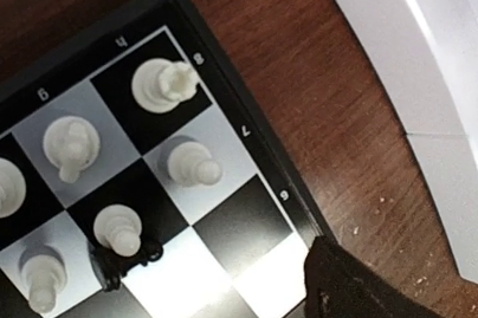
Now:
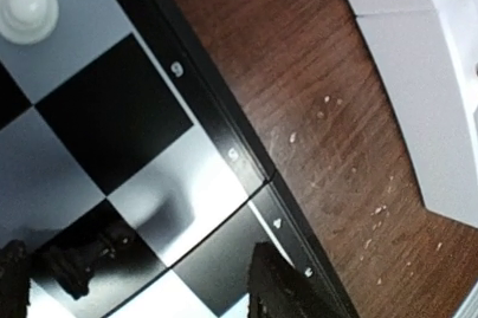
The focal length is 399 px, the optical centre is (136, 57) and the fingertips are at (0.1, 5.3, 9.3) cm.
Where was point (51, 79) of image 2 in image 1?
[203, 208]
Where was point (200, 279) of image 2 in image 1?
out of view
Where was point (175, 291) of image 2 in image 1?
out of view
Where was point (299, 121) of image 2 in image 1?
[361, 217]
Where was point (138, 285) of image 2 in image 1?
out of view
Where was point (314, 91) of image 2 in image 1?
[373, 195]
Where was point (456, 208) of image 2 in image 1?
out of view
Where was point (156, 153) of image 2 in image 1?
[267, 251]
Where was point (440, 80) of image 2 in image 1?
[469, 183]
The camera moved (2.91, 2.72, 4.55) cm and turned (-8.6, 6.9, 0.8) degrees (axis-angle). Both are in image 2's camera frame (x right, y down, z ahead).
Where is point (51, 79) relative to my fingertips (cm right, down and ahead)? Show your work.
Same point in image 1: (203, 208)
Lens distortion: too large to triangulate
Depth by eye ≈ 9.7 cm
Right of the camera = (x - centre x) * depth / focal length = (51 - 136) * 9.7 / 399 = -2.1 cm
Down from the camera = (y - centre y) * depth / focal length = (79 - 57) * 9.7 / 399 = 0.5 cm
Offset = (right, down, depth) - fingertips = (-2.1, 0.5, 9.7) - (0.1, 5.3, 9.3) = (-2.2, -4.8, 0.4) cm
Would the fingertips close on that exact spot? no
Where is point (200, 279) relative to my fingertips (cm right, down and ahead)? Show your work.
Same point in image 1: out of view, so can't triangulate
Depth by eye ≈ 11.2 cm
Right of the camera ≈ 2.0 cm
Down from the camera ≈ 7.0 cm
Offset = (right, down, depth) - fingertips = (2.0, 7.0, 11.2) - (0.1, 5.3, 9.3) = (1.9, 1.7, 1.9) cm
Would the fingertips close on that exact spot? no
